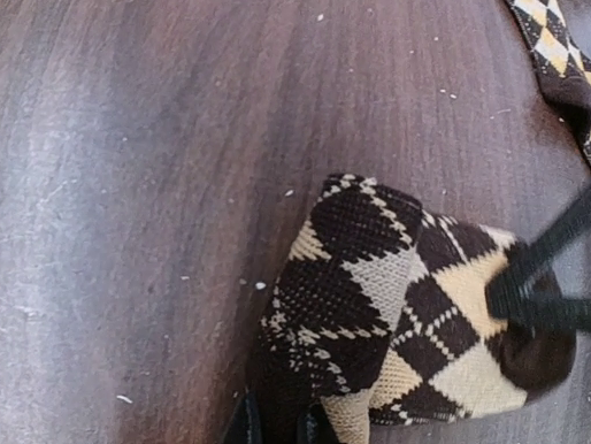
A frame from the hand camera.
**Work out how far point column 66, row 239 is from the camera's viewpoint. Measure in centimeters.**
9.1 cm

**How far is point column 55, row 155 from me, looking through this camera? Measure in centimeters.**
9.3 cm

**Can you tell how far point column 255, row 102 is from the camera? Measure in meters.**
0.117 m

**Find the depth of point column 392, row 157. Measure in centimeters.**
13.3 cm

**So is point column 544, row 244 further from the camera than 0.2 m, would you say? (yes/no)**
no

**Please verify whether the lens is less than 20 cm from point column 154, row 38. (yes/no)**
yes

